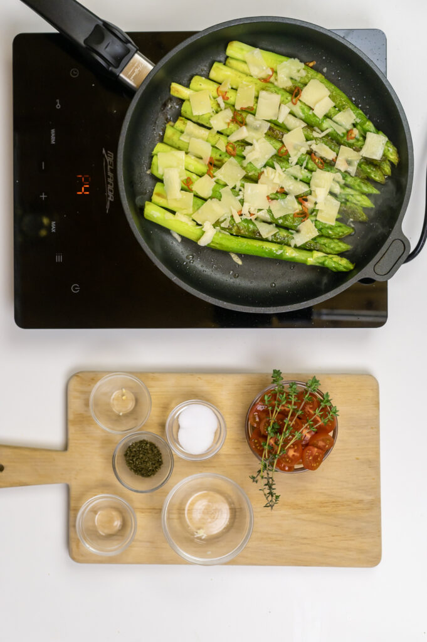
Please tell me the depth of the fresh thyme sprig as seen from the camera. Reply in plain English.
Roughly 0.706 metres.
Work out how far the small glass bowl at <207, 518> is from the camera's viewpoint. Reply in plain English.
That's 0.773 metres.
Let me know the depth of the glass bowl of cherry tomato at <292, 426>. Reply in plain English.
About 0.715 metres from the camera.
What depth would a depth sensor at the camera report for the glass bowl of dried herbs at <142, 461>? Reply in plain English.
The glass bowl of dried herbs at <142, 461> sits about 0.747 metres away.
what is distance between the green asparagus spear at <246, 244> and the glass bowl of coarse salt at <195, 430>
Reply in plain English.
Around 0.183 metres.
